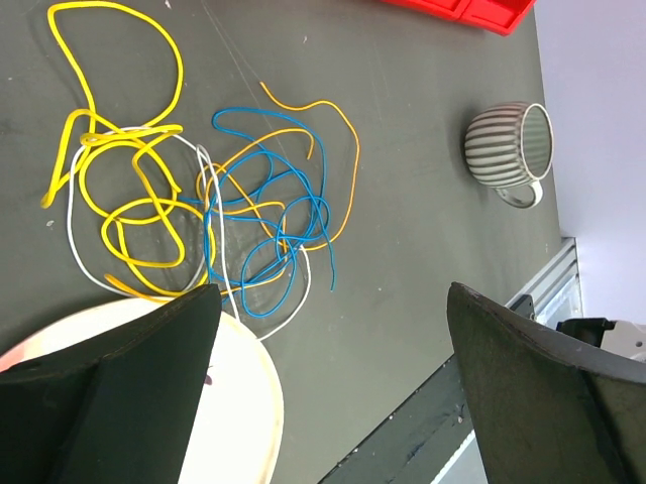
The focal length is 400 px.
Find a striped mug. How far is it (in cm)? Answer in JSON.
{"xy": [510, 138], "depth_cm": 42.8}
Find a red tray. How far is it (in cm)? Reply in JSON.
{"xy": [497, 15], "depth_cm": 45.6}
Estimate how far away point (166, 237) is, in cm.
26.2
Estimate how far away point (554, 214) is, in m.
0.677
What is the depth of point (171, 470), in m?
0.106
